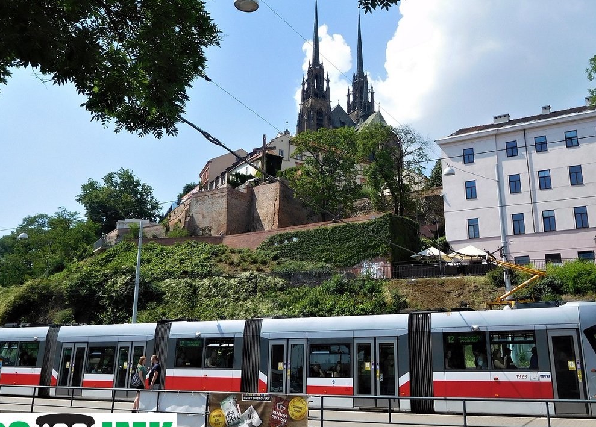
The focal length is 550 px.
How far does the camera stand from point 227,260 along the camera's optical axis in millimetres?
45011

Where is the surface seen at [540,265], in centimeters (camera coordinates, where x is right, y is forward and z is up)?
(1671, 3695, -361)

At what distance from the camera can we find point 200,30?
31.4 ft

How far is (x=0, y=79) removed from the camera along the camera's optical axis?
9136 millimetres

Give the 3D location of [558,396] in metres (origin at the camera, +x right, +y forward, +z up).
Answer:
(6.33, 13.06, -4.46)

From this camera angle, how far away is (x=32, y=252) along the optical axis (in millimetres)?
69552

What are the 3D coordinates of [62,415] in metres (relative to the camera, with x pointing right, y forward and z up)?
(-2.95, 7.02, -2.53)

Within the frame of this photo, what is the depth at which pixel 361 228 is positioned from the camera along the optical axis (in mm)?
39750

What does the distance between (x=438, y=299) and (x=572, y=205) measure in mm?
14150

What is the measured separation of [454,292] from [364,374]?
1806 centimetres

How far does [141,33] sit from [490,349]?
11.2m

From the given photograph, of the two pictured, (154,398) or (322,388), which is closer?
(154,398)

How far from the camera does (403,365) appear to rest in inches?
590

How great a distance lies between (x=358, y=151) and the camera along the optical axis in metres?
50.3

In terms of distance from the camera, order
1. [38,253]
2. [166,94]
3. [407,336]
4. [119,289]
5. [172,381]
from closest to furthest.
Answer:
[166,94] < [407,336] < [172,381] < [119,289] < [38,253]

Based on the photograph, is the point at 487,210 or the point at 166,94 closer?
the point at 166,94

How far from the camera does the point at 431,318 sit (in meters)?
15.1

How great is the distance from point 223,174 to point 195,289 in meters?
38.5

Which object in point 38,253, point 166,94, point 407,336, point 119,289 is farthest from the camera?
point 38,253

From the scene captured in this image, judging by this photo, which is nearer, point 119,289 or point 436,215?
point 119,289

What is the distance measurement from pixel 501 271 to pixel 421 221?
21277 mm

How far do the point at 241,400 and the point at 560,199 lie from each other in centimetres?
3488

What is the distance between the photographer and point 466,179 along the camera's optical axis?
1698 inches
